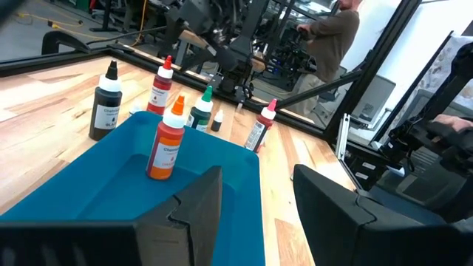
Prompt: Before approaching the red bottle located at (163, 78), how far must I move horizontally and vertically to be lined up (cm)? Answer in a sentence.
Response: For the TCP to aim directly at the red bottle located at (163, 78), the required in-plane correction is 15.2 centimeters left and 0.2 centimeters up.

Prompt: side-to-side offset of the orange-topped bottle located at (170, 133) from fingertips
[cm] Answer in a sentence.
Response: Compared with the fingertips, the orange-topped bottle located at (170, 133) sits off to the side by 9.5 centimeters left.

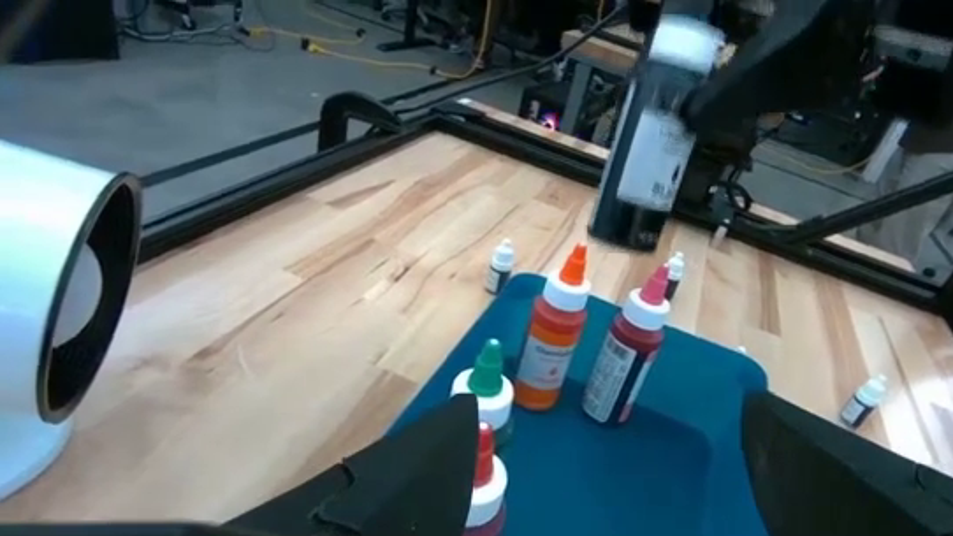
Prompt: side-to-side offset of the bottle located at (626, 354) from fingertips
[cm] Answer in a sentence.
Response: Compared with the fingertips, the bottle located at (626, 354) sits off to the side by 3.0 centimeters right.

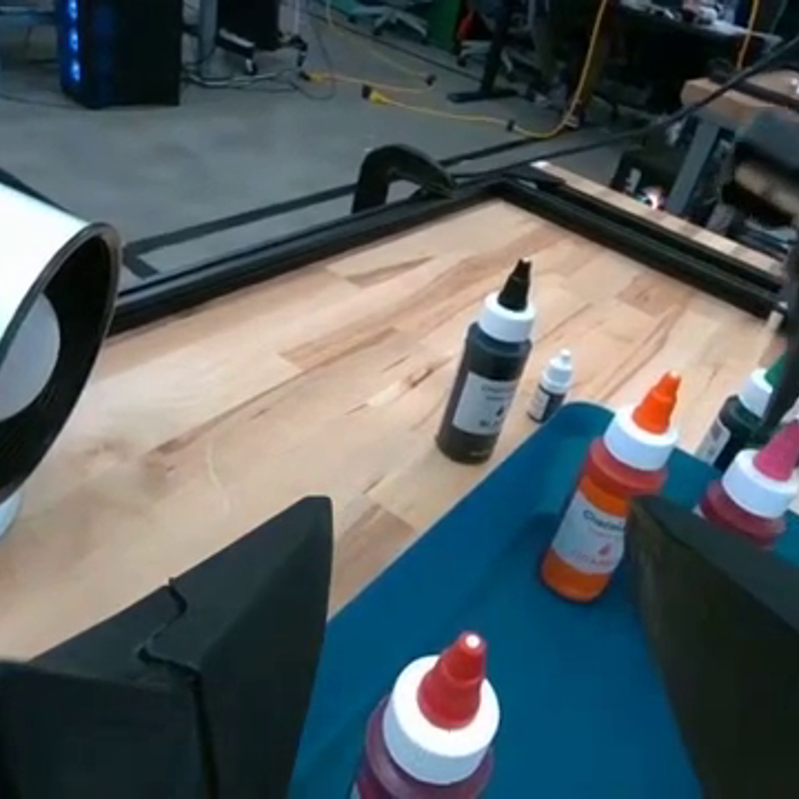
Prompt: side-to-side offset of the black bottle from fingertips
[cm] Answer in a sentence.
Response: Compared with the fingertips, the black bottle sits off to the side by 2.8 centimeters right.

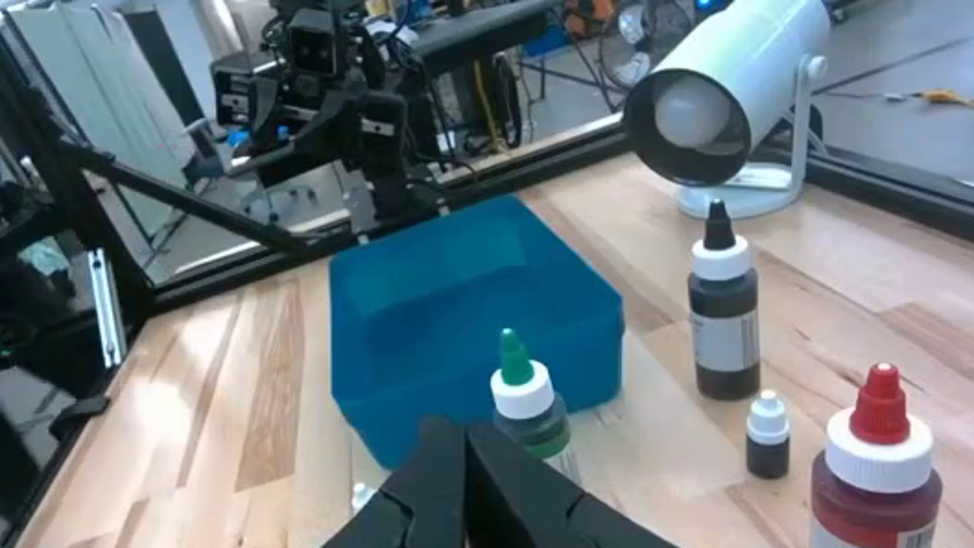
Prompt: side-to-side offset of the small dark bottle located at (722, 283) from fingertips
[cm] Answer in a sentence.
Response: Compared with the fingertips, the small dark bottle located at (722, 283) sits off to the side by 15.8 centimeters right.

